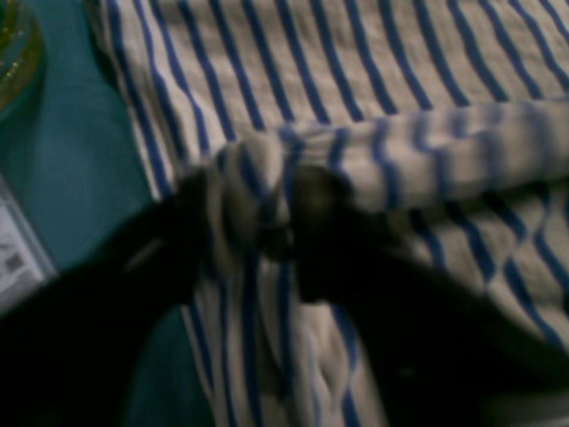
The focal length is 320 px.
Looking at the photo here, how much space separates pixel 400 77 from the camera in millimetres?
183

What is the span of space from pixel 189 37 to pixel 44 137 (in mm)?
107

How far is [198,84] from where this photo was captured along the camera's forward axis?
0.583 ft

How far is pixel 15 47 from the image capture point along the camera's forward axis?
0.178 metres

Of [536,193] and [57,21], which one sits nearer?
[536,193]

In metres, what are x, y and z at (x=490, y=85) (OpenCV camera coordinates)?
(0.109, -0.068, 0.180)

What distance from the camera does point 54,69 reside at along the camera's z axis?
0.639 feet

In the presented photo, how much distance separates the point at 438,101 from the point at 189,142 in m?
0.135

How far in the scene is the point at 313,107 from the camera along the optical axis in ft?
0.594

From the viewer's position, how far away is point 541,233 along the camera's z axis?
0.520 feet

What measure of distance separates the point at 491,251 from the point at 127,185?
188 millimetres

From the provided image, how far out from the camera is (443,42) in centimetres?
18.6

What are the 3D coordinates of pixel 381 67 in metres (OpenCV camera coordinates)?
(0.053, -0.081, 0.184)

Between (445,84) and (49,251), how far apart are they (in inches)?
9.23

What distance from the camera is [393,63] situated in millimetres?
185

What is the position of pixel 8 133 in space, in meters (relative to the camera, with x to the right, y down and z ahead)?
(-0.173, -0.050, 0.187)

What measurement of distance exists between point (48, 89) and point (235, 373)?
20.3cm

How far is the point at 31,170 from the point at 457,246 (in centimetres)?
23.6

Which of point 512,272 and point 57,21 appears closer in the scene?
point 512,272

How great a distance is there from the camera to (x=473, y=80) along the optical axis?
0.594 ft
